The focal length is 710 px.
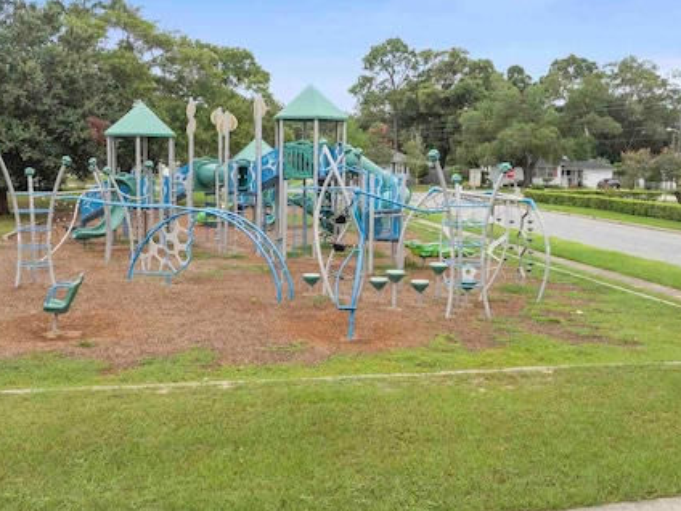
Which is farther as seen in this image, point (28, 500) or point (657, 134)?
point (657, 134)

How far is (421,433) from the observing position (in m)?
5.60

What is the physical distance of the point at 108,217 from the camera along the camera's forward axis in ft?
51.9

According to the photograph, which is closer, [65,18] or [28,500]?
[28,500]

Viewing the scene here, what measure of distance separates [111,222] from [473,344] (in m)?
10.1

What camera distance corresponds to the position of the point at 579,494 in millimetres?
4718

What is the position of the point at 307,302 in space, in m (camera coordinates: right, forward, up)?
(-0.51, 11.16, -0.73)

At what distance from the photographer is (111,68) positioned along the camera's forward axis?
3012 cm

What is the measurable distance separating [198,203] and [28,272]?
803 inches

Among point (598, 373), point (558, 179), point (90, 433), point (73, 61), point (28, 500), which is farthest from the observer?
point (558, 179)

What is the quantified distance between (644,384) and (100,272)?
10.6 m

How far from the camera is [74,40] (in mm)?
27185

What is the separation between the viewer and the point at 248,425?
569 cm

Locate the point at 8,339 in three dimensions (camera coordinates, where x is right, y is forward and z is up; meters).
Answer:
(-4.03, 8.77, -1.02)

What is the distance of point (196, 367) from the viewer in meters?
7.61

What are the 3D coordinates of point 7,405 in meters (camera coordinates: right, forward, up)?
(-2.82, 6.14, -1.26)

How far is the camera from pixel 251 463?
507cm

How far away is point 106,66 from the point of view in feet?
94.2

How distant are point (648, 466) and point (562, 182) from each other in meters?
70.4

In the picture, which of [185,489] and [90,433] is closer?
[185,489]

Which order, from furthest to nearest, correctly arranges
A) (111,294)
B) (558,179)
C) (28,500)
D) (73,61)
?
(558,179), (73,61), (111,294), (28,500)

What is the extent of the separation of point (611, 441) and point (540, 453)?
680 mm

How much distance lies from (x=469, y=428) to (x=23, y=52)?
2486cm
